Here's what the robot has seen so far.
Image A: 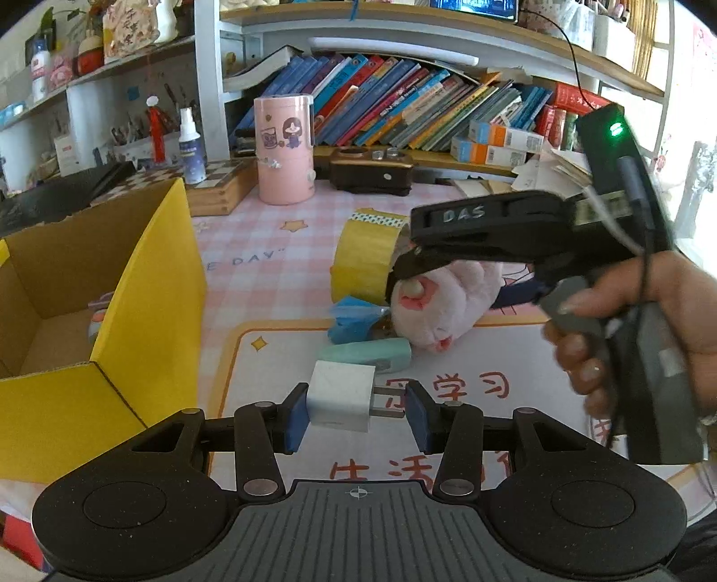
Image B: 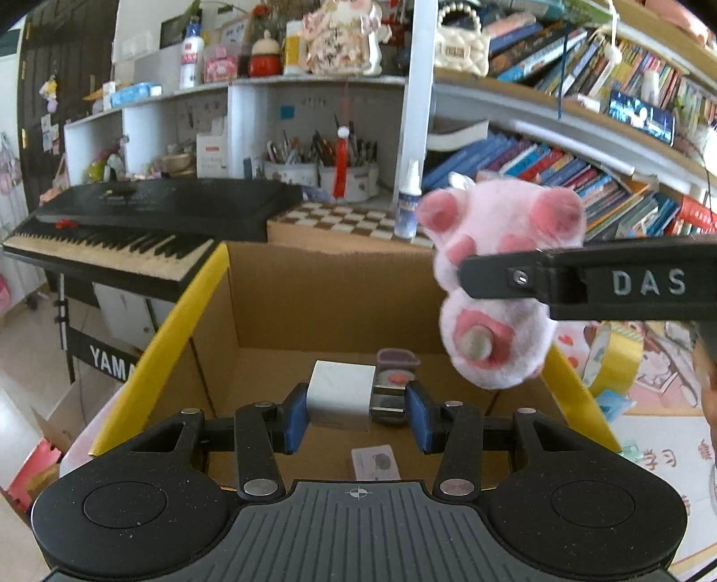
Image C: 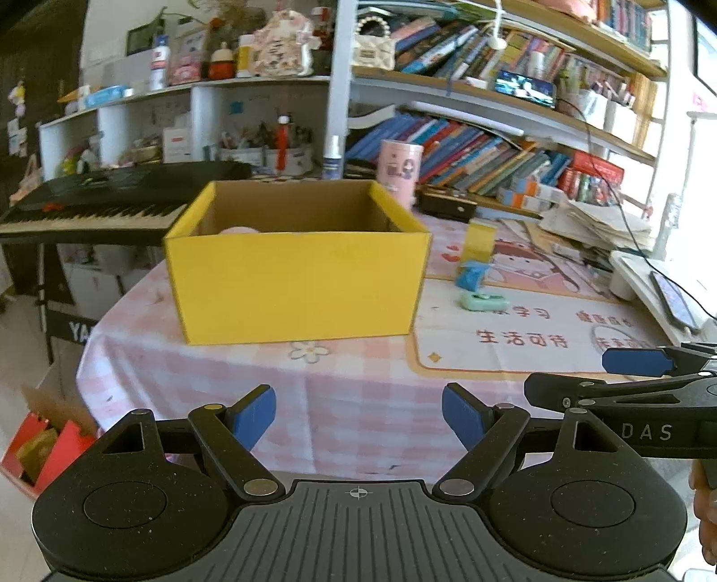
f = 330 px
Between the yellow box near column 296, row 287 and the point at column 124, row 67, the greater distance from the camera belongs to the point at column 124, row 67.
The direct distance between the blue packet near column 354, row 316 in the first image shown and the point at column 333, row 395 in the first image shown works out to 11.2 centimeters.
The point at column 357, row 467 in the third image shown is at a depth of 38.7 centimeters.
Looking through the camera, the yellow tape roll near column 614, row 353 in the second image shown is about 25.5 centimeters away.
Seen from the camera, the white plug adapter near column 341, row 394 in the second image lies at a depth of 13.0 centimeters.
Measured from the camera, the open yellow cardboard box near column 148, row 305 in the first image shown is 15.8 centimeters away.
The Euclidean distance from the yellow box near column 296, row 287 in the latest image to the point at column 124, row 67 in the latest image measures 125.2 centimeters.
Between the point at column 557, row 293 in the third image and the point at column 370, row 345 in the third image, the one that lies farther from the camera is the point at column 557, row 293 in the third image.
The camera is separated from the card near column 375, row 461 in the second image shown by 22.6 centimeters.
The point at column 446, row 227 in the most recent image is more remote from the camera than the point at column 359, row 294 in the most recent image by 37.4 centimeters.
